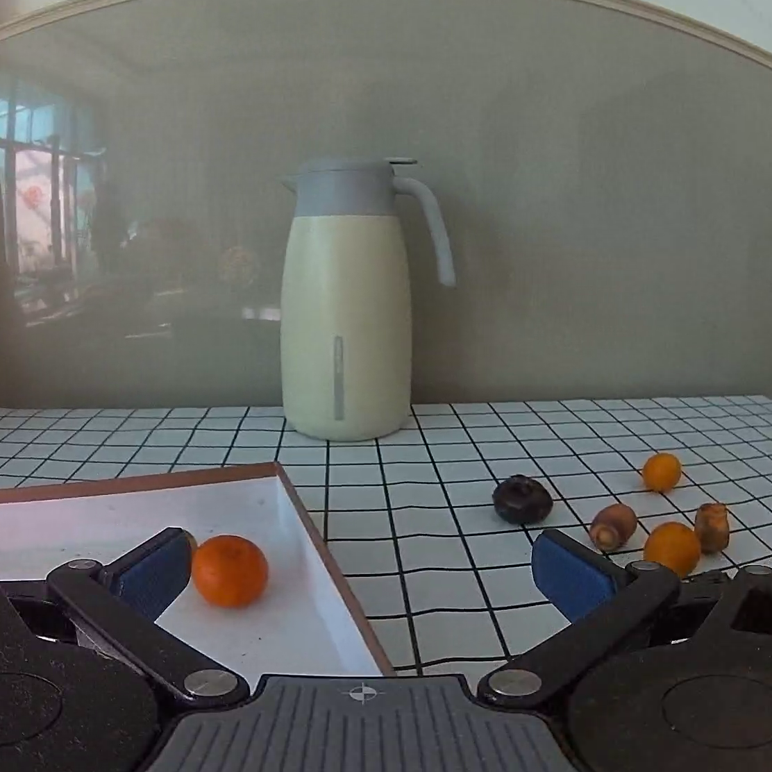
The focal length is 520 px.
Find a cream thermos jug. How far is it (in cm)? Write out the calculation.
Pixel: (346, 307)
Endpoints: (365, 439), (370, 159)
Apparent span = sqrt((370 - 365)^2 + (439 - 159)^2) = 280 px
True span ≈ 26.5 cm
Distance from the camera = focal length * true span / apparent span = 520 * 26.5 / 280 = 49.2 cm
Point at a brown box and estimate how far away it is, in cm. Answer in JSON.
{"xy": [330, 571], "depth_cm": 24.6}
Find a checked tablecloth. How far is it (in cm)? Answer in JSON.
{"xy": [433, 484], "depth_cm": 42.3}
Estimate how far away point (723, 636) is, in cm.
6.1
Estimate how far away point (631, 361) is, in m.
0.633
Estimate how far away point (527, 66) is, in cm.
51.4
